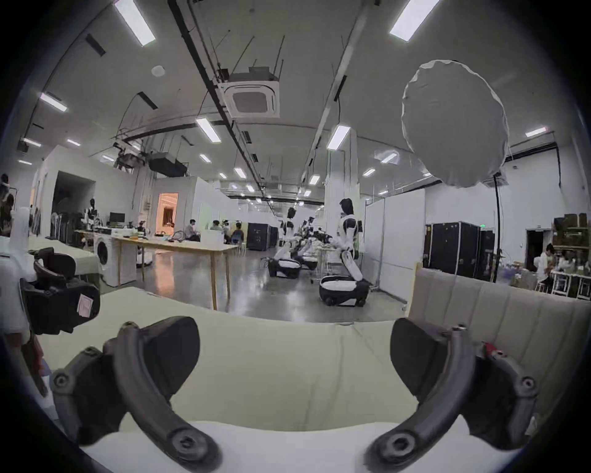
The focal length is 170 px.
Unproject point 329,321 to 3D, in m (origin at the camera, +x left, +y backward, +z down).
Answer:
(-0.396, -1.849, 0.981)

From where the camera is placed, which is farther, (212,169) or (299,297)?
(212,169)

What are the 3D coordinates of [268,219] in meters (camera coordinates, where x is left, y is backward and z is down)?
(1.298, -8.155, -0.831)

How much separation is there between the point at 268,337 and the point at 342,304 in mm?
1808

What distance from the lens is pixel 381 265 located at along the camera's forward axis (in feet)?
10.026

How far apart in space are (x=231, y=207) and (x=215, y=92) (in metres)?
5.956

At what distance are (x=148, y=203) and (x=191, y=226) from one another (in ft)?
8.812

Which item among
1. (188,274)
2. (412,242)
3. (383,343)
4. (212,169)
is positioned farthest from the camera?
(212,169)

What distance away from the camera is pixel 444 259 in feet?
9.669

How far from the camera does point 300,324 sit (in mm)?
896

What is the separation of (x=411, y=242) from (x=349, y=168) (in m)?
4.290

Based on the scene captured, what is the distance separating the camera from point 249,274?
3.891 metres

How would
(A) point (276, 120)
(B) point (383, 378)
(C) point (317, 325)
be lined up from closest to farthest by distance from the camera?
(B) point (383, 378)
(C) point (317, 325)
(A) point (276, 120)

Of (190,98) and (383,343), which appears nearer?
(383,343)

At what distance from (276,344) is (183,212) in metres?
7.100

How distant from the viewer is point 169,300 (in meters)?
0.899

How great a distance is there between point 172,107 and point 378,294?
7.791 metres

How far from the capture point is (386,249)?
2943mm

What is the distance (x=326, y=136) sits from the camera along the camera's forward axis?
6085mm

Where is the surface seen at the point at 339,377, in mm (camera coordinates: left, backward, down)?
(-154, -466, 491)

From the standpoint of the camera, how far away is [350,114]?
15.542ft

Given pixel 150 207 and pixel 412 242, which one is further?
pixel 150 207

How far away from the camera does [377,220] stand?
3.324 meters
